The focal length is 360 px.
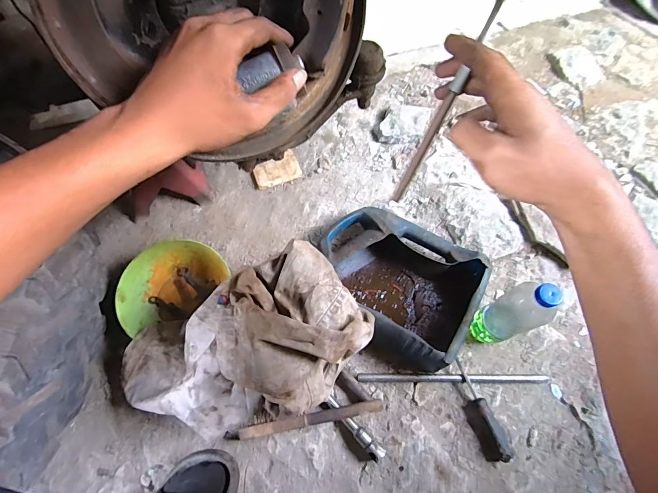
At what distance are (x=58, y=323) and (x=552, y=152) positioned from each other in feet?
2.082

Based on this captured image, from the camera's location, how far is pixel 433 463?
0.574m

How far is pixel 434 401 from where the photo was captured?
0.633 metres

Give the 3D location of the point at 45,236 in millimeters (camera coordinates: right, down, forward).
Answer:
(-179, -6, 225)

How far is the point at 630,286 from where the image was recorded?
21.9cm

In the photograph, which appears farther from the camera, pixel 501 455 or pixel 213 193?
pixel 213 193

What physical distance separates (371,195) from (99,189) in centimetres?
63.2

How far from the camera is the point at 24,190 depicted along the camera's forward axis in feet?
0.692

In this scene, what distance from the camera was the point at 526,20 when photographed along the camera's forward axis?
101.2 centimetres

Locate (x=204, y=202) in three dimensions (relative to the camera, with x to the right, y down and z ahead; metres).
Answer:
(-0.275, -0.097, 0.786)

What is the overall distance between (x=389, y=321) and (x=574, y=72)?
2.730 feet

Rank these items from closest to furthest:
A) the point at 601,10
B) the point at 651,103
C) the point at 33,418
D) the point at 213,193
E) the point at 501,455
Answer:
the point at 33,418, the point at 501,455, the point at 213,193, the point at 651,103, the point at 601,10

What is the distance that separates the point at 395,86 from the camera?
92.0cm

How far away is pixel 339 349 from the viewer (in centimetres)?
47.1

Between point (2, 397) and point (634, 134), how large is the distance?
1.279m

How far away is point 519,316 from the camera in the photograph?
545 millimetres

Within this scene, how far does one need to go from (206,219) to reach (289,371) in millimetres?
438

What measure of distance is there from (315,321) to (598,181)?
348mm

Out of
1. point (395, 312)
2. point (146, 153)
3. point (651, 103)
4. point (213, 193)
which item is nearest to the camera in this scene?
point (146, 153)

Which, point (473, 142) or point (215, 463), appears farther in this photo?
point (215, 463)

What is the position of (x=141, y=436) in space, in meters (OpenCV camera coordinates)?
(-0.317, 0.322, 0.601)

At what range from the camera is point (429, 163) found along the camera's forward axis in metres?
0.820
